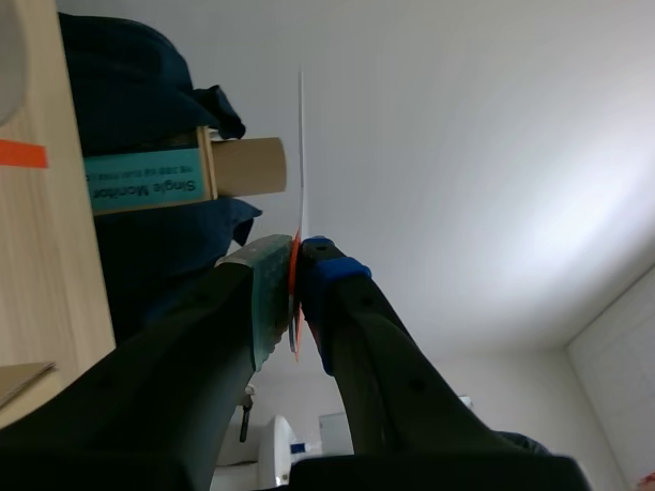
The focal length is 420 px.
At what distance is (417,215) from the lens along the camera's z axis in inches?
54.34

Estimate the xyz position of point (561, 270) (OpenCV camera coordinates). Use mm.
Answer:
(996, 105, 1751)

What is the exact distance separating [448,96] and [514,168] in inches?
14.29

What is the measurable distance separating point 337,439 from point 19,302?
2.384m

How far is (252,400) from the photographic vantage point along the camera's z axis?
7.721 ft

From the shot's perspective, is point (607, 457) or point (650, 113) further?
point (607, 457)

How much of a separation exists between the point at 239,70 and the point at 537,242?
1245mm

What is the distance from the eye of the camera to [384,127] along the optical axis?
109.2 cm

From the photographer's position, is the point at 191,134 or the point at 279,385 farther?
the point at 279,385

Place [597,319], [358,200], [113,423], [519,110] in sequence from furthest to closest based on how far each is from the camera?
[597,319] → [358,200] → [519,110] → [113,423]

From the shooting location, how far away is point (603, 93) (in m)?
1.074

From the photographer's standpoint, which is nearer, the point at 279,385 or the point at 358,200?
the point at 358,200

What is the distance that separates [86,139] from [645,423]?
250.8 cm

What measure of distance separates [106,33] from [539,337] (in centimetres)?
245.5

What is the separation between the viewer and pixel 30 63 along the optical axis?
1.189 ft

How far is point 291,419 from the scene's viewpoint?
7.940 ft

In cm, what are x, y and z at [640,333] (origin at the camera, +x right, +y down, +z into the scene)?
(145.6, 40.9, 189.6)

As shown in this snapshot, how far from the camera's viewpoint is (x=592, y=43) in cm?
96.5

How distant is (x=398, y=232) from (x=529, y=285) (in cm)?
78.7

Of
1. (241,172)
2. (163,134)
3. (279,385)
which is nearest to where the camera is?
(163,134)

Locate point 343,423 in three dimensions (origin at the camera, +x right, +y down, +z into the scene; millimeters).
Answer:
(92, 1045, 2466)

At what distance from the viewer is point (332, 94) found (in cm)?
100.4

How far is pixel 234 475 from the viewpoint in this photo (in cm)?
208.9
